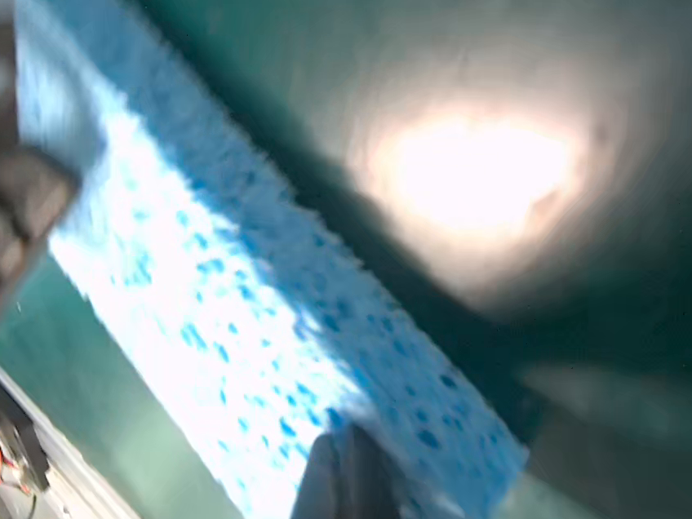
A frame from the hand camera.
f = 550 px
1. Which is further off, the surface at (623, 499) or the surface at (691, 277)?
the surface at (623, 499)
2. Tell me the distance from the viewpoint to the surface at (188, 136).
approximately 96 millimeters
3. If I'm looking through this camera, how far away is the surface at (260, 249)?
approximately 92 millimeters
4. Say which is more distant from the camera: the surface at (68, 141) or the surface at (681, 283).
the surface at (68, 141)
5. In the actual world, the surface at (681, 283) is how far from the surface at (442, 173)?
approximately 30 millimeters
